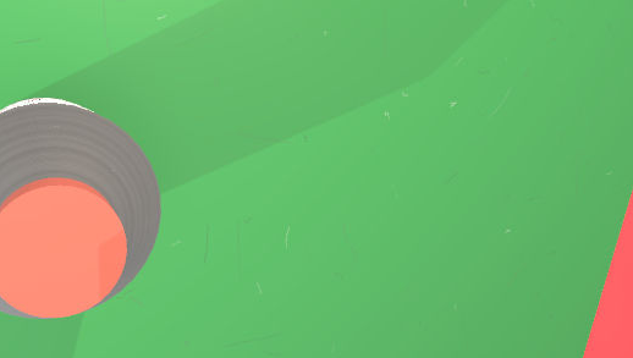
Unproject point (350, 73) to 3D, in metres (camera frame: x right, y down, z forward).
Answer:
(0.017, -0.055, 0.335)

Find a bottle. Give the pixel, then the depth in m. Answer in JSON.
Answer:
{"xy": [45, 220], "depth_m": 0.138}

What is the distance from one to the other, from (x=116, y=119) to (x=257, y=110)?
6.8 cm

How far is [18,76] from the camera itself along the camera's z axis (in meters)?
0.271

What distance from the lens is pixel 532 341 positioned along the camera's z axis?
410mm

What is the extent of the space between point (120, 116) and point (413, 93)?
0.156m

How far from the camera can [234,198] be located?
31.9 centimetres

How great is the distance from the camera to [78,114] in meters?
0.179

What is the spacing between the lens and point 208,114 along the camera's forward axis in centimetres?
30.8

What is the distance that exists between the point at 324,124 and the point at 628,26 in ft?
0.692

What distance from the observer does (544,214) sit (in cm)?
40.0

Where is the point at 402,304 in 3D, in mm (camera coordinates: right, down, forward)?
(48, 70, 368)

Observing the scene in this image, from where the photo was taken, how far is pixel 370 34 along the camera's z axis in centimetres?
33.7

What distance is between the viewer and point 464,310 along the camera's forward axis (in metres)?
0.386
